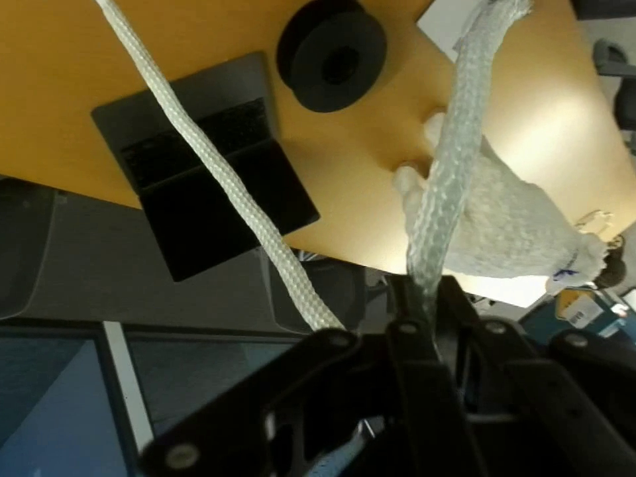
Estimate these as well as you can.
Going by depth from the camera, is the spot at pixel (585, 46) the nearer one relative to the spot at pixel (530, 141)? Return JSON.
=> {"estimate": true}
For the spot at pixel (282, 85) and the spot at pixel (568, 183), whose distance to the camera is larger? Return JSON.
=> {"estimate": "spot at pixel (568, 183)"}
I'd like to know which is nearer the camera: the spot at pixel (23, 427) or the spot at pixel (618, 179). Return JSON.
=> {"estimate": "spot at pixel (618, 179)"}
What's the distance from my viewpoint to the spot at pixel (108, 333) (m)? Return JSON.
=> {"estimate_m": 3.26}
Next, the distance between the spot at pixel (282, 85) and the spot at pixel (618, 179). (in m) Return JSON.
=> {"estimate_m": 2.01}
